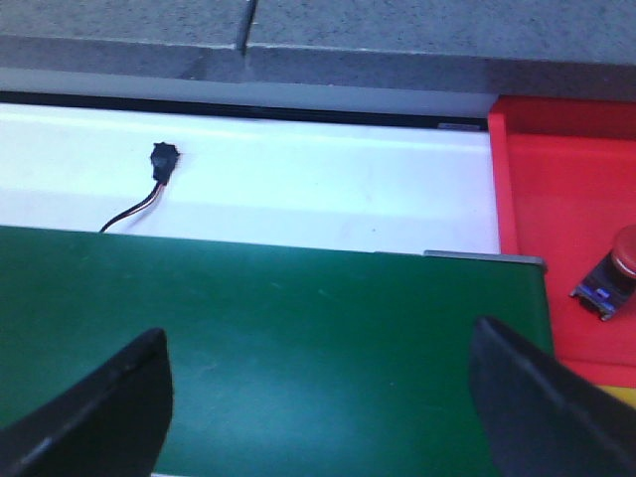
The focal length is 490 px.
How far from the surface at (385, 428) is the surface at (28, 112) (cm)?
~46 cm
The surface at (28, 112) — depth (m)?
~0.50 m
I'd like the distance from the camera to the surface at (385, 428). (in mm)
~274 mm
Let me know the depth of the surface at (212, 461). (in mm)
~270 mm
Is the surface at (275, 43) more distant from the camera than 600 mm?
no
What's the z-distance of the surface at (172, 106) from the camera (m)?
~0.49 m
